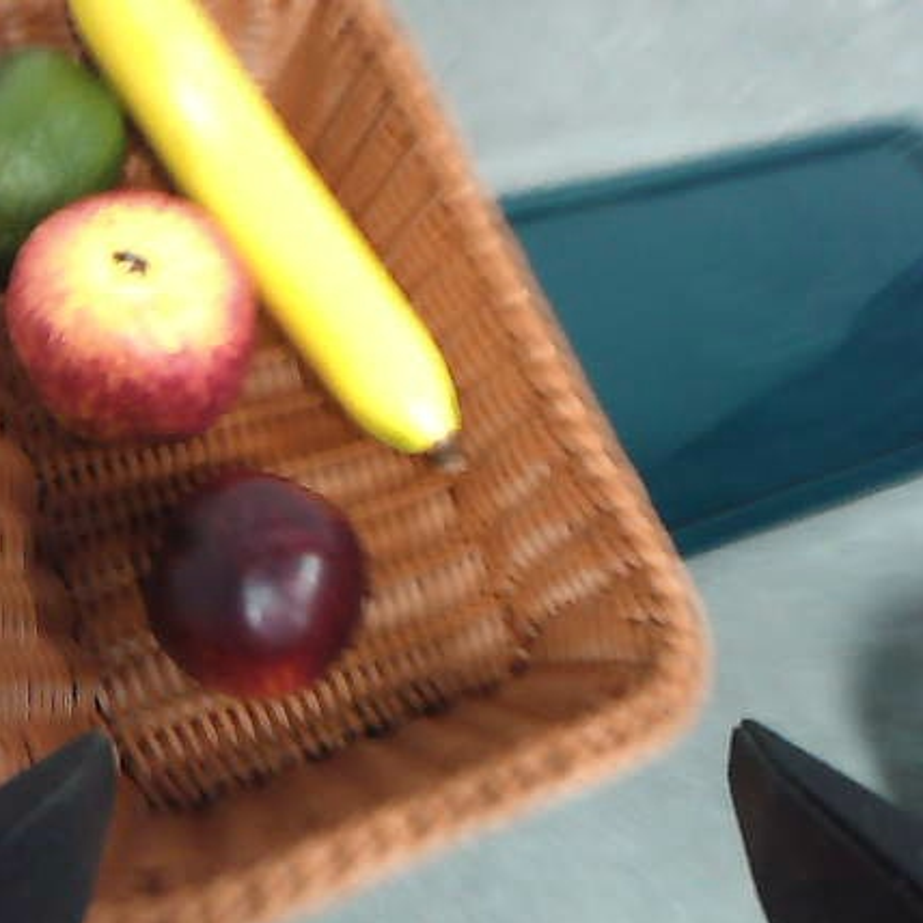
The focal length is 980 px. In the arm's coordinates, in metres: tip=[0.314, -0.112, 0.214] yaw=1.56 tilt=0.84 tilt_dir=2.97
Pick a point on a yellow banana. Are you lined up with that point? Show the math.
Yellow banana: at (225, 145)
Where the gripper would land if lowered vertically: (340, 880)
Offset right in the image ≈ -0.046 m
Offset up in the image ≈ 0.215 m
Image right, in the arm's axes = (cos(yaw), sin(yaw)) = (cos(1.56), sin(1.56)) = (0.011, 1.000)
Image up, in the arm's axes = (-sin(yaw), cos(yaw)) = (-1.000, 0.011)
Move = offset right · image right + offset up · image up = -0.046 · (0.011, 1.000) + 0.215 · (-1.000, 0.011) = (-0.216, -0.044) m
New position = tip + move = (0.314, -0.112) + (-0.216, -0.044) = (0.098, -0.156) m
Length of the move = √((-0.216)² + (-0.044)²) = 0.220 m
Lined up (within 0.02 m)? 0.220 ≥ 0.02, so no
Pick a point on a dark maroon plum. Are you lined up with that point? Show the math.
Dark maroon plum: at (253, 587)
Where the gripper would land if lowered vertically: (340, 880)
Offset right in the image ≈ -0.026 m
Offset up in the image ≈ 0.068 m
Image right, in the arm's axes = (cos(yaw), sin(yaw)) = (cos(1.56), sin(1.56)) = (0.011, 1.000)
Image up, in the arm's axes = (-sin(yaw), cos(yaw)) = (-1.000, 0.011)
Move = offset right · image right + offset up · image up = -0.026 · (0.011, 1.000) + 0.068 · (-1.000, 0.011) = (-0.068, -0.025) m
New position = tip + move = (0.314, -0.112) + (-0.068, -0.025) = (0.246, -0.137) m
Length of the move = √((-0.068)² + (-0.025)²) = 0.072 m
Lined up (within 0.02 m)? 0.072 ≥ 0.02, so no
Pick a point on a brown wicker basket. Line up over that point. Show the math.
Brown wicker basket: at (527, 652)
Where the gripper would land if lowered vertically: (340, 880)
Offset right in the image ≈ 0.062 m
Offset up in the image ≈ 0.078 m
Image right, in the arm's axes = (cos(yaw), sin(yaw)) = (cos(1.56), sin(1.56)) = (0.011, 1.000)
Image up, in the arm's axes = (-sin(yaw), cos(yaw)) = (-1.000, 0.011)
Move = offset right · image right + offset up · image up = 0.062 · (0.011, 1.000) + 0.078 · (-1.000, 0.011) = (-0.077, 0.063) m
New position = tip + move = (0.314, -0.112) + (-0.077, 0.063) = (0.237, -0.049) m
Length of the move = √((-0.077)² + 0.063²) = 0.099 m
Lined up already (within 0.02 m)? 0.099 ≥ 0.02, so no
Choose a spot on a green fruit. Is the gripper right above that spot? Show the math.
Green fruit: at (29, 139)
Where the gripper would land if lowered vertically: (340, 880)
Offset right in the image ≈ -0.102 m
Offset up in the image ≈ 0.204 m
Image right, in the arm's axes = (cos(yaw), sin(yaw)) = (cos(1.56), sin(1.56)) = (0.011, 1.000)
Image up, in the arm's axes = (-sin(yaw), cos(yaw)) = (-1.000, 0.011)
Move = offset right · image right + offset up · image up = -0.102 · (0.011, 1.000) + 0.204 · (-1.000, 0.011) = (-0.205, -0.100) m
New position = tip + move = (0.314, -0.112) + (-0.205, -0.100) = (0.109, -0.212) m
Length of the move = √((-0.205)² + (-0.100)²) = 0.228 m
Lined up (within 0.02 m)? 0.228 ≥ 0.02, so no
